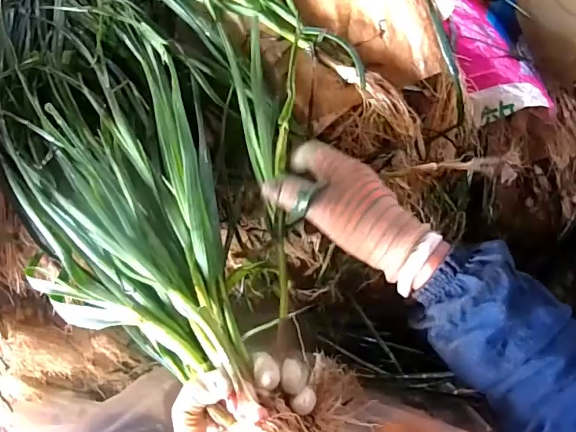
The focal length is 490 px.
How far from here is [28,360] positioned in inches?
19.91

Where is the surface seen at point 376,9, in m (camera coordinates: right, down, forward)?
(0.091, -0.207, 0.454)

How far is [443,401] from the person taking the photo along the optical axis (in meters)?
0.618

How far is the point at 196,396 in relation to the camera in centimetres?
32.4

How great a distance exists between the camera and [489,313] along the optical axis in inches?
12.26

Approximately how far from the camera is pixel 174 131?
1.301 feet

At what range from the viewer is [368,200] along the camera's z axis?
0.354m

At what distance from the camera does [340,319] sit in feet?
2.022

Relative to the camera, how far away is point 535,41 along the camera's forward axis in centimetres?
61.1

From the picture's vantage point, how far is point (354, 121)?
47.1cm
